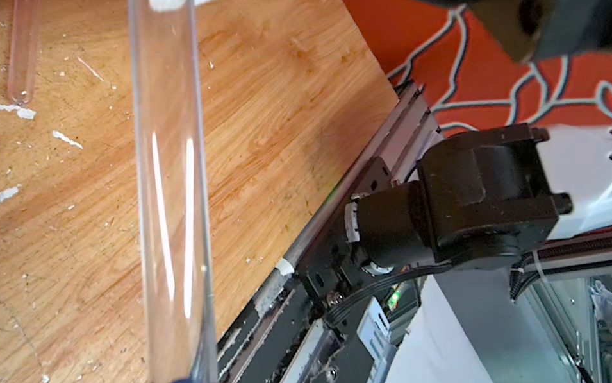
Input: I'd like to know how much farther pixel (306, 340) is than pixel (7, 263) from where the camera is.
A: 15.7 cm B: 29.2 cm C: 54.2 cm
Output: A
Input: I'd like to know how much farther pixel (482, 231) is than pixel (17, 333) from where the camera is.
A: 25.6 cm B: 39.1 cm C: 11.1 cm D: 16.8 cm
Output: D
Input: I'd like to know how much farther pixel (328, 282) is than pixel (580, 39) from where the camera is.
A: 8.5 cm B: 12.3 cm C: 17.7 cm D: 25.4 cm
Output: D
